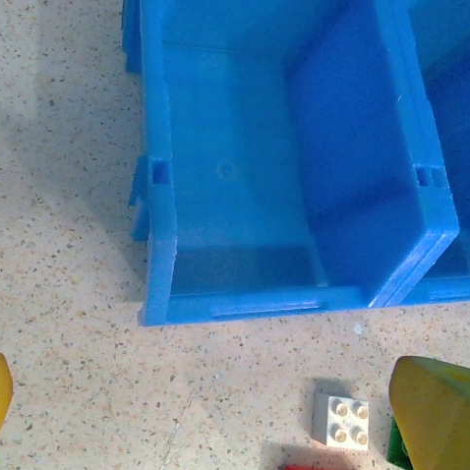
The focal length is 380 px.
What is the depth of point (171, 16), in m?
0.281
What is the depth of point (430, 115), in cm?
21.5
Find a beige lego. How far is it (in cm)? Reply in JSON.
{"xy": [342, 421], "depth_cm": 25.6}
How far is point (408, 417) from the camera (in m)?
0.086
